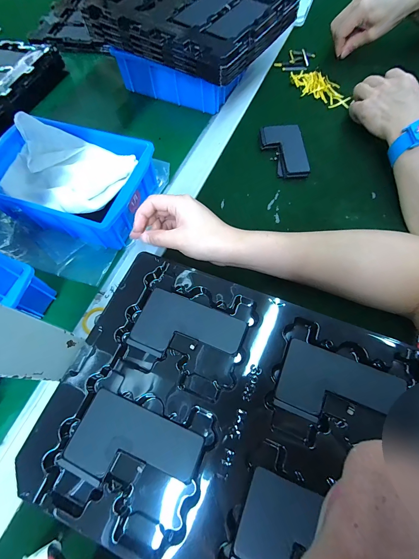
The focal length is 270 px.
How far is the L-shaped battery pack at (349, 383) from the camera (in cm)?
21.8
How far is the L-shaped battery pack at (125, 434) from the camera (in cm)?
20.4
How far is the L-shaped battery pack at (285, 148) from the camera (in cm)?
39.7
